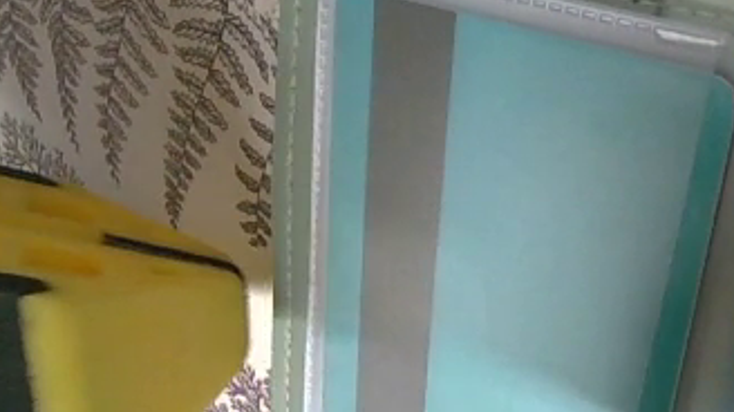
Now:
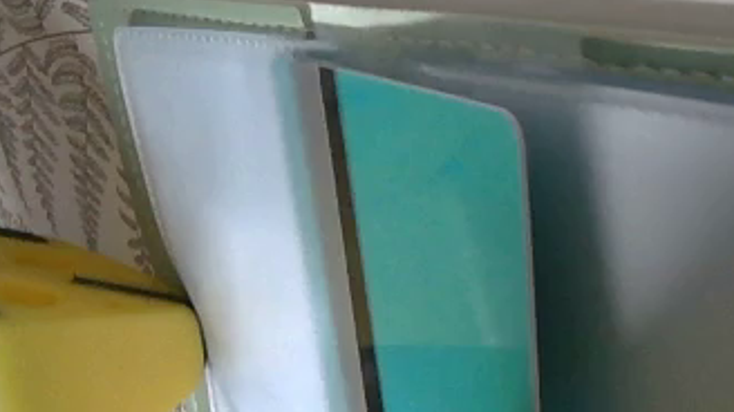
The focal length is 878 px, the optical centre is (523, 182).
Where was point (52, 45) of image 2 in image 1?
out of view
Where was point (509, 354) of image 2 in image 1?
moved
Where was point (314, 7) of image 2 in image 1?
out of view
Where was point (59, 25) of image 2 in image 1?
out of view
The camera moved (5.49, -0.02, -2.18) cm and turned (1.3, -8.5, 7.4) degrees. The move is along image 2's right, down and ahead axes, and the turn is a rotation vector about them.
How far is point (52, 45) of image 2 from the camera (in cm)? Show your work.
In image 1: out of view, so can't triangulate
Depth ≈ 16.9 cm
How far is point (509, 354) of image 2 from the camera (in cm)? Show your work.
In image 1: it moved, so can't triangulate
Depth ≈ 10.3 cm
